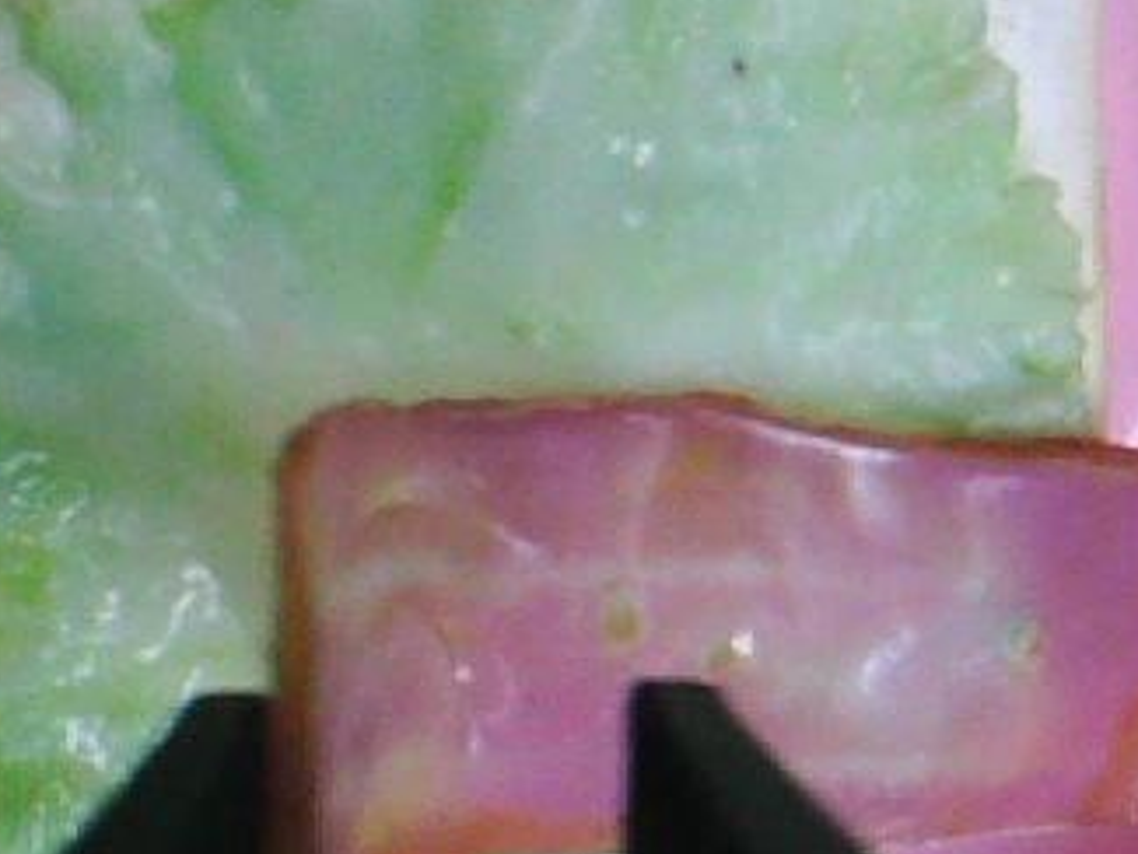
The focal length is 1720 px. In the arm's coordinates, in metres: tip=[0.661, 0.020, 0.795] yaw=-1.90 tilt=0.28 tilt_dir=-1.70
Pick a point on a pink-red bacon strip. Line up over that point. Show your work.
Pink-red bacon strip: at (957, 628)
Spot straight below the gripper: (318, 586)
Gap right in the picture ≈ 0.050 m
Gap up in the picture ≈ 0.001 m
Picture right, in the arm's axes = (cos(yaw), sin(yaw)) = (cos(-1.90), sin(-1.90)) = (-0.323, -0.946)
Picture up, in the arm's axes = (-sin(yaw), cos(yaw)) = (0.946, -0.323)
Move = gap right * picture right + gap up * picture up = 0.050 * (-0.323, -0.946) + 0.001 * (0.946, -0.323) = (-0.015, -0.048) m
Goal = tip + move = (0.661, 0.020) + (-0.015, -0.048) = (0.646, -0.028) m
Length of the move = sqrt((-0.015)^2 + (-0.048)^2) = 0.050 m
Lined up to begin with (within 0.02 m)? 0.050 >= 0.02, so no
